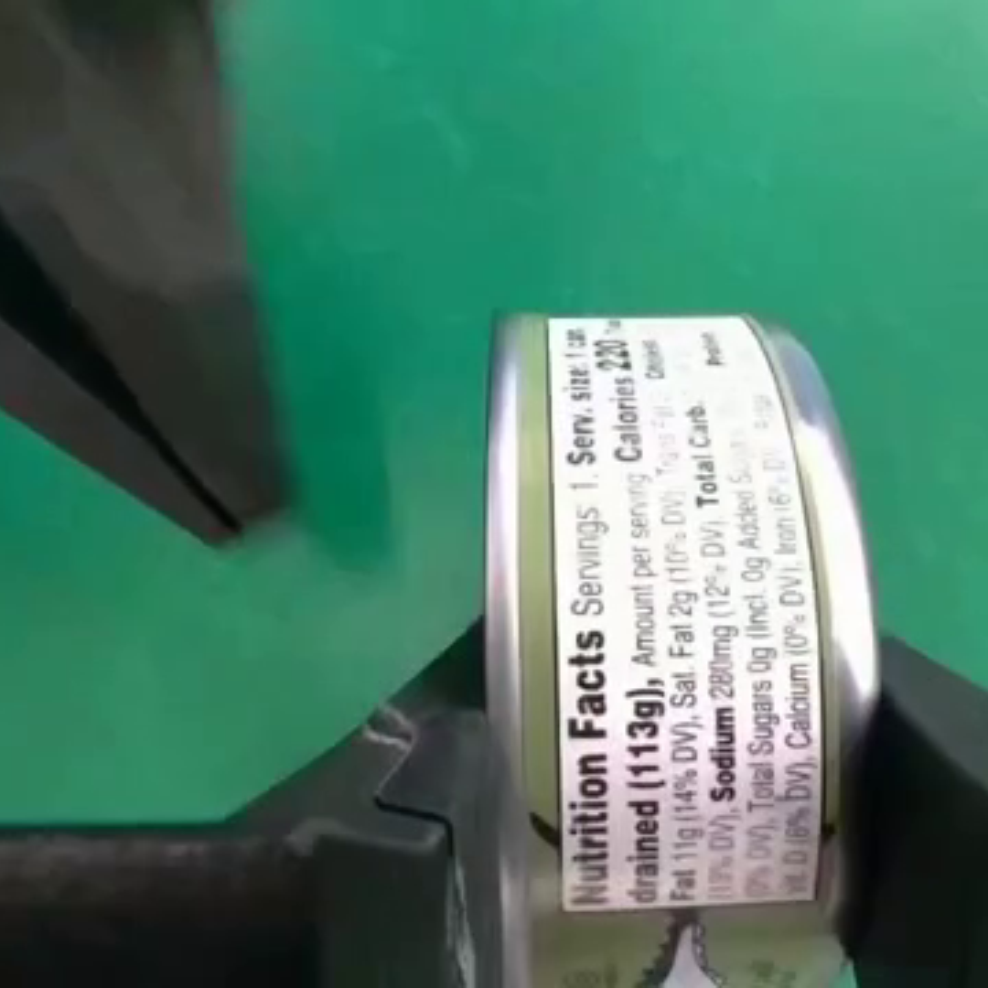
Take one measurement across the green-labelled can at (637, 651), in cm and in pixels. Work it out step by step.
Real span ~ 3.3 cm
Opposite edges: (487, 651), (874, 651)
Span in the image = 874 - 487 = 387 px
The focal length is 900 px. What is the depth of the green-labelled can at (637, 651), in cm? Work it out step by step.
Depth = focal length * real span / span in the image = 900 * 3.3 / 387 = 7.7 cm
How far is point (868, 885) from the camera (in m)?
0.079
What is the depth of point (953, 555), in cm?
17.5
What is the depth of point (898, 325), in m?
0.185
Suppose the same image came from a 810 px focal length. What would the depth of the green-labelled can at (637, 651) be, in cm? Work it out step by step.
Depth = focal length * real span / span in the image = 810 * 3.3 / 387 = 6.9 cm
